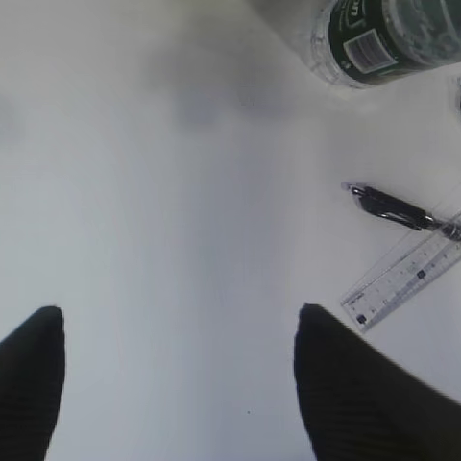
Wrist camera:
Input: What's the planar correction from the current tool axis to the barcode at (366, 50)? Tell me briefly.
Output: The move is 0.098 m right and 0.064 m up.
